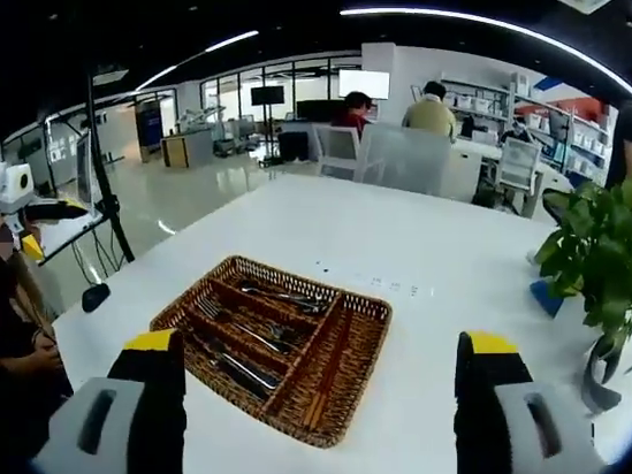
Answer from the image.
Query: Is the point at (420, 229) less than 2 metres from the camera? Reply YES or NO.
Result: YES
Query: How far off is the point at (355, 384) from whoever took this picture?
Result: around 0.31 metres
Query: Would you say the point at (324, 336) lies more than 0.2 metres from where the camera is? Reply YES or NO.
Result: YES
Query: Estimate how far from the lens the point at (127, 204) is.
Result: around 3.12 metres
Query: From the point at (324, 336), how far is the point at (153, 239)?
Result: around 2.55 metres
Query: Estimate the real-world distance between the point at (519, 167) and the point at (127, 204).
Result: around 5.51 metres
Query: Quick one: the point at (519, 167) nearer the lens than the point at (188, 184)? Reply YES or NO.
Result: YES
